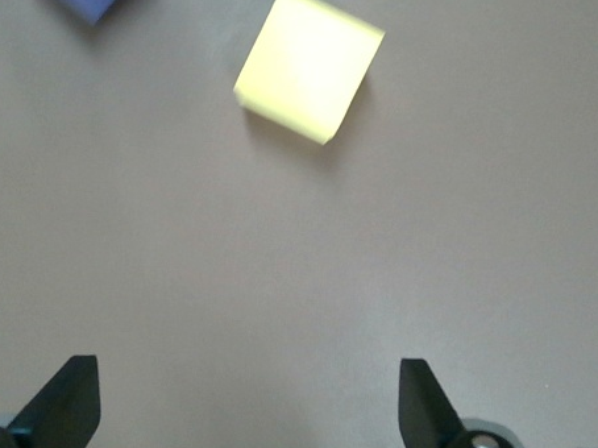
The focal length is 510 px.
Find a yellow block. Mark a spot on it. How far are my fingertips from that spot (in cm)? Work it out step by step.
Where the fingertips would meet: pixel (248, 387), depth: about 16.4 cm
Yellow block: pixel (310, 57), depth: about 28.2 cm
Ahead = object depth - fingertip depth = 28.2 - 16.4 = 11.8 cm
Right of the fingertips: about 2.7 cm
Down from the fingertips: about -13.8 cm
Straight-line distance = sqrt(ahead^2 + right^2 + down^2) = sqrt(11.8^2 + 2.7^2 + (-13.8)^2) = 18.4 cm
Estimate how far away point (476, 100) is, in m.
0.342
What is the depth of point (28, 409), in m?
0.118
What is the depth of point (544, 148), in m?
0.343
